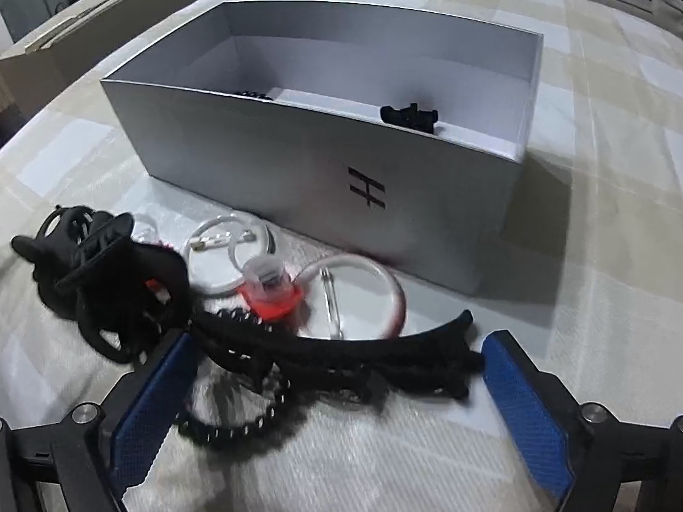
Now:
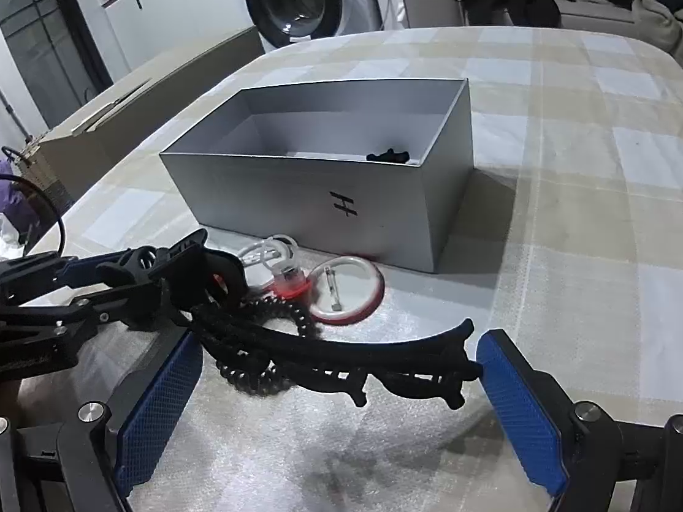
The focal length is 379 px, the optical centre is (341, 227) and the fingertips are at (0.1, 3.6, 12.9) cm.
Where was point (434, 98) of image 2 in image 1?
[480, 44]
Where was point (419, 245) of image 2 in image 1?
[459, 254]
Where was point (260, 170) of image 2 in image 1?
[235, 115]
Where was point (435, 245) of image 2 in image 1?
[479, 255]
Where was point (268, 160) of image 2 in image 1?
[248, 103]
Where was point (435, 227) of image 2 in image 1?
[491, 234]
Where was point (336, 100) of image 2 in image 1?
[346, 29]
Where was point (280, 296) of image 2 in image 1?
[255, 311]
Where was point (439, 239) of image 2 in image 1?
[486, 248]
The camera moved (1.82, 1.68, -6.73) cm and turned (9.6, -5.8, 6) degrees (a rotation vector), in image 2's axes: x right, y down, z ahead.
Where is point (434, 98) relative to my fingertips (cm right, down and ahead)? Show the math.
Match in image 1: (480, 44)
Lens distortion: too large to triangulate
Depth ~ 22.7 cm
Right of the camera ~ 5.9 cm
Down from the camera ~ -8.3 cm
From the fingertips = (right, down, depth) - fingertips = (5.9, -8.3, 22.7) - (0.1, 3.6, 12.9) = (5.8, -11.9, 9.8) cm
Is that point where the fingertips would close? no
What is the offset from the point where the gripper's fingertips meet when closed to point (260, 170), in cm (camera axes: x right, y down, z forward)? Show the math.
Match in image 1: (235, 115)
Lens distortion: too large to triangulate
Depth ~ 19.5 cm
Right of the camera = (x - centre x) * depth / focal length = (260 - 341) * 19.5 / 379 = -4.2 cm
Down from the camera = (y - centre y) * depth / focal length = (170 - 227) * 19.5 / 379 = -2.9 cm
From the fingertips = (right, down, depth) - fingertips = (-4.2, -2.9, 19.5) - (0.1, 3.6, 12.9) = (-4.3, -6.5, 6.6) cm
Is that point where the fingertips would close? no
